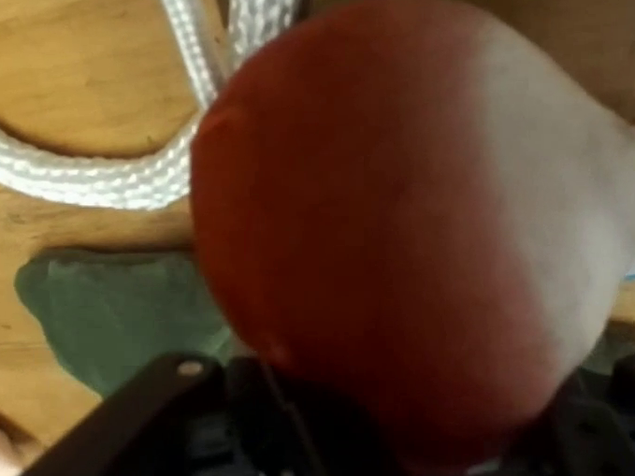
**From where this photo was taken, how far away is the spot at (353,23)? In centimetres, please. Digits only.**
10.6

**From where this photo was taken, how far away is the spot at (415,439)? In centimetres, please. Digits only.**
10.0

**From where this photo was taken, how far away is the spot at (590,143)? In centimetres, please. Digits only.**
10.7

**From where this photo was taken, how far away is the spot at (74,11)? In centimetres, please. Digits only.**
15.6

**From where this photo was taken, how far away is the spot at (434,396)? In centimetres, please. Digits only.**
9.8

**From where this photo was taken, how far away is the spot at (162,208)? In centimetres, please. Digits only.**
18.1

